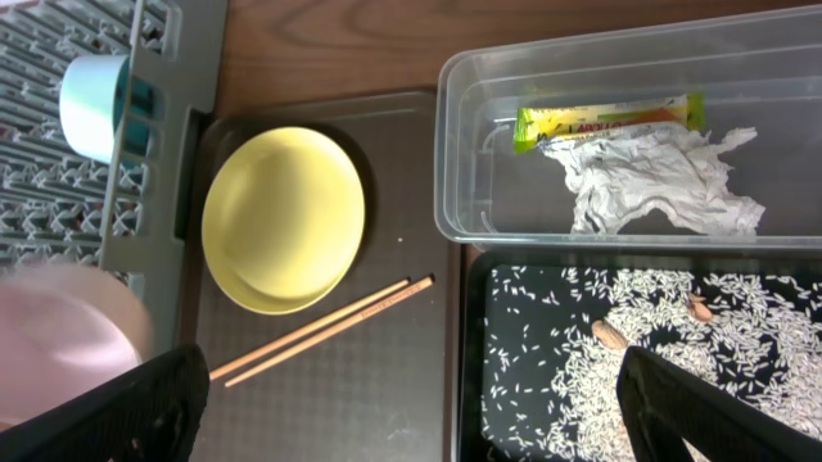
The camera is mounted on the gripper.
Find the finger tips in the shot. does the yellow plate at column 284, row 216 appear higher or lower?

Higher.

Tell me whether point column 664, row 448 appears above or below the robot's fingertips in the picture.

Below.

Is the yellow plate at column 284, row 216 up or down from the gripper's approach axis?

Down.

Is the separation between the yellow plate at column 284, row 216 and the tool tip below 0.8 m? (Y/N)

Y.

